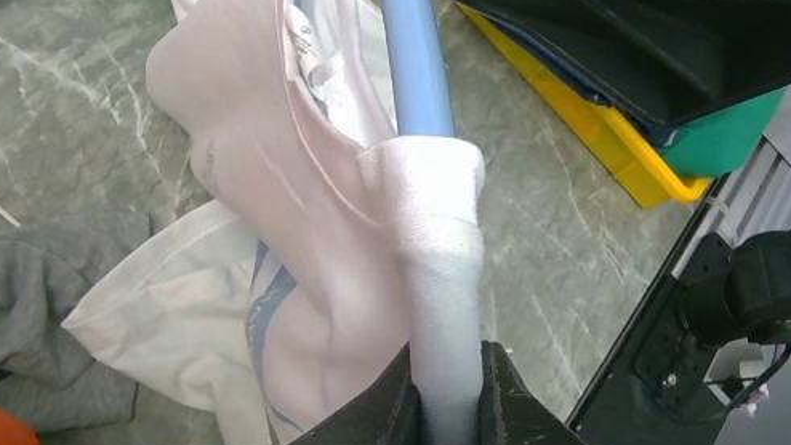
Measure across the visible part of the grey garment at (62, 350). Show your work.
True size ~ 12.5 cm
Edges: (62, 220), (62, 428)
Apparent size = 428 - 220 = 208 px
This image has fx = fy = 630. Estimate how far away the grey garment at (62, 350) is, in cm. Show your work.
Distance from the camera = focal length * true size / apparent size = 630 * 12.5 / 208 = 37.9 cm
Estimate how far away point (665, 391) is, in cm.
55.7
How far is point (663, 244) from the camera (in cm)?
62.6
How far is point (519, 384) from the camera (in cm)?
11.2
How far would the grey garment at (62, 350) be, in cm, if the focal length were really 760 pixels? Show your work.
Distance from the camera = focal length * true size / apparent size = 760 * 12.5 / 208 = 45.7 cm
